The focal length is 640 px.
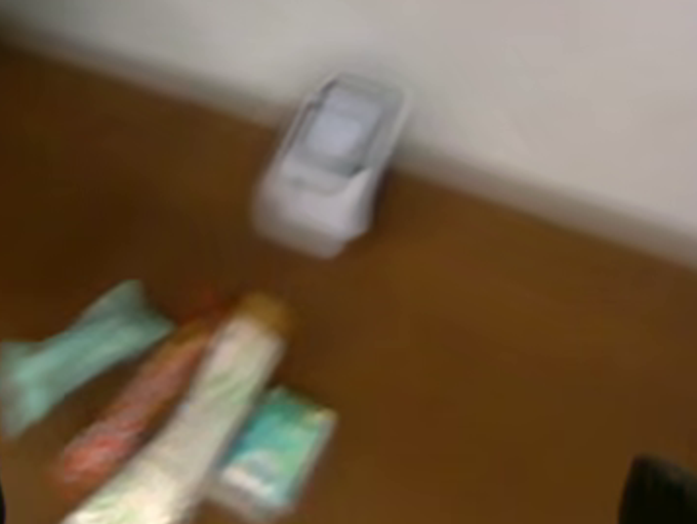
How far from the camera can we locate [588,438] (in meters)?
0.498

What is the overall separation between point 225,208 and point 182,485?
29.1 centimetres

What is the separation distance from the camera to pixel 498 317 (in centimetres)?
56.3

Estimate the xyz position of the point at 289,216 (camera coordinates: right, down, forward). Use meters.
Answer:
(-0.054, -0.041, 0.571)

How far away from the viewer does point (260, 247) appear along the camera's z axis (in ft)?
1.984

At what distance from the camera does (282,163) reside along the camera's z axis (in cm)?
57.3

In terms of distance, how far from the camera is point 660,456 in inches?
19.37

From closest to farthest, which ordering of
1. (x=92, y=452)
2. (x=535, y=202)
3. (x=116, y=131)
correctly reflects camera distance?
(x=92, y=452)
(x=535, y=202)
(x=116, y=131)

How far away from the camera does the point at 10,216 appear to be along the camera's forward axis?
24.50 inches

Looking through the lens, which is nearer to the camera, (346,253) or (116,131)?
(346,253)

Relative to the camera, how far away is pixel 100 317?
0.551 meters

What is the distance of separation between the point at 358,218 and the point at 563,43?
0.718ft

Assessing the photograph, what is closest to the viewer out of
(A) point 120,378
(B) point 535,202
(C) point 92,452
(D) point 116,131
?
(C) point 92,452

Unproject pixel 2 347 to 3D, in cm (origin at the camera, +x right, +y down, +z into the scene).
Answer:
(-30.0, 7.4, 53.1)

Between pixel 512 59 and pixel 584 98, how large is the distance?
0.065 meters

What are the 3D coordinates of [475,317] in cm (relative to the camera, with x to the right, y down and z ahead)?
(11.0, 4.9, 56.3)

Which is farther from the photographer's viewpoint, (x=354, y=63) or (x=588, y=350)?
(x=354, y=63)

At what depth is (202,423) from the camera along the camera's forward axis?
0.449 metres

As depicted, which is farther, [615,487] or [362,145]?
[362,145]

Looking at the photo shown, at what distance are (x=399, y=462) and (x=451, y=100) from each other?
0.314 m

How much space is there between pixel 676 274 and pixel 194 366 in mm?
440

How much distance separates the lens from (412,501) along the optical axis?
465mm

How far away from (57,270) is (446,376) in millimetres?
369
